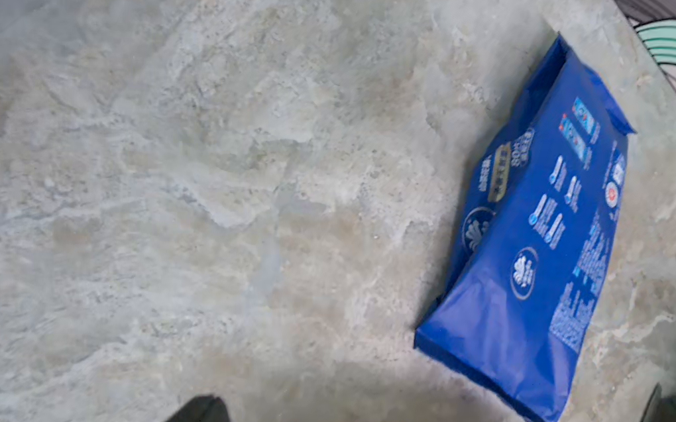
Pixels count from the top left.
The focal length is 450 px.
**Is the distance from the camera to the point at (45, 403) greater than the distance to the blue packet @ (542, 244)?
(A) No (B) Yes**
(A) No

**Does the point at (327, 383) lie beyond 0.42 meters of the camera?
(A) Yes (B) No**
(B) No

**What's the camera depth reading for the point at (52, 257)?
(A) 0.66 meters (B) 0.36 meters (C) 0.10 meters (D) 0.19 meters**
(D) 0.19 meters

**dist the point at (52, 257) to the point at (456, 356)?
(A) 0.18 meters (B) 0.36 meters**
(A) 0.18 meters

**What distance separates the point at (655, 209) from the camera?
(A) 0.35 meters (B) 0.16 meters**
(A) 0.35 meters

